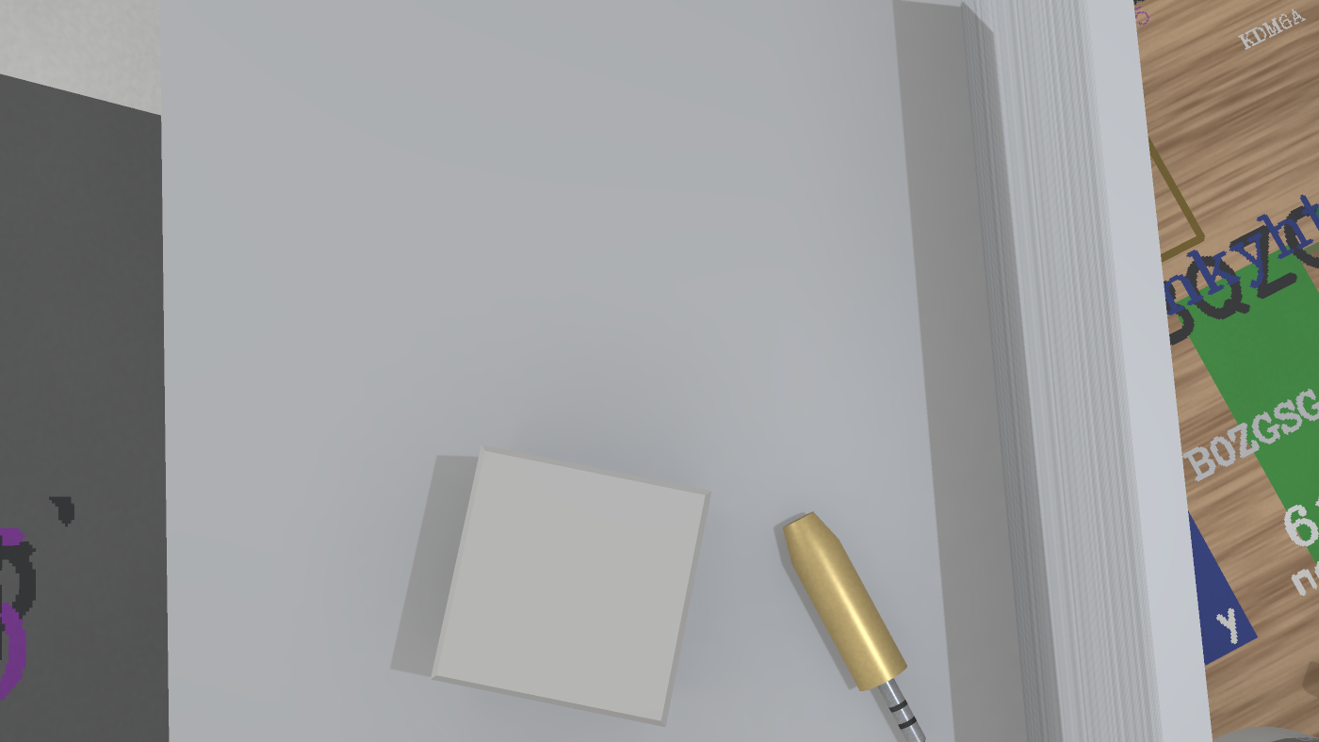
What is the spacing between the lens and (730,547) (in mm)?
264

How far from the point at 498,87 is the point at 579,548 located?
10.3cm

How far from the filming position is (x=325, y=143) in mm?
273

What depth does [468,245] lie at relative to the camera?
0.890 feet

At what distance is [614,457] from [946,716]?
0.082 m

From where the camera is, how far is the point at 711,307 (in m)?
0.270

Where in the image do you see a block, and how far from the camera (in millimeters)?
(572, 586), 224 millimeters

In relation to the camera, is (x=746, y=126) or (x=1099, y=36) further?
(x=746, y=126)

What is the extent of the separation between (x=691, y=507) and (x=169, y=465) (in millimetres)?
109

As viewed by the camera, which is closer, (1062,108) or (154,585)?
(154,585)

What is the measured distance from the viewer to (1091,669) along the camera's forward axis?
220mm

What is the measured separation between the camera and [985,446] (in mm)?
267

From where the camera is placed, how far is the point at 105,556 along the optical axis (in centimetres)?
14.5

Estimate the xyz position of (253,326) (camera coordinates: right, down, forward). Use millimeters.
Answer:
(-81, -9, 269)

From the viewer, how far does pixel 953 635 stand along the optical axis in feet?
0.862

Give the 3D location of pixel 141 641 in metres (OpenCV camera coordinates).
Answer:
(-0.057, 0.030, 0.148)

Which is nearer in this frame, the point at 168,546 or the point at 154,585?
the point at 154,585
